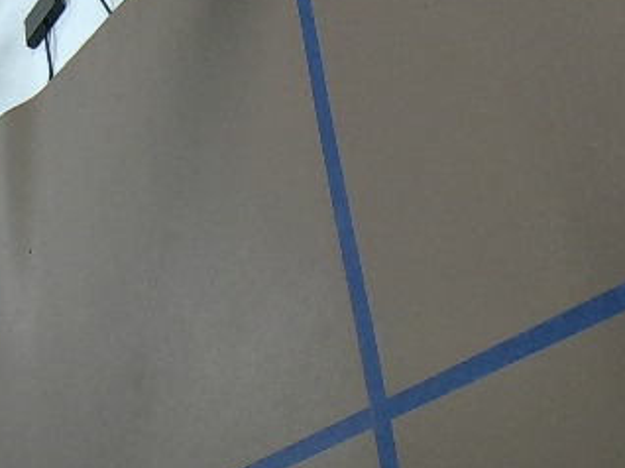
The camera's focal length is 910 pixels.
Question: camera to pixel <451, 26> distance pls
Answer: Its depth is about 43.3 centimeters.

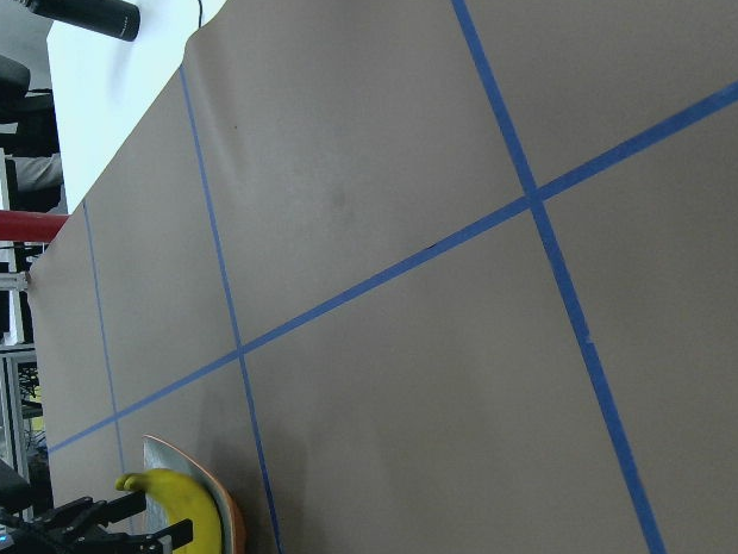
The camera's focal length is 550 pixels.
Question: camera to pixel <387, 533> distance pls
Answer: Its depth is about 48.7 centimeters.

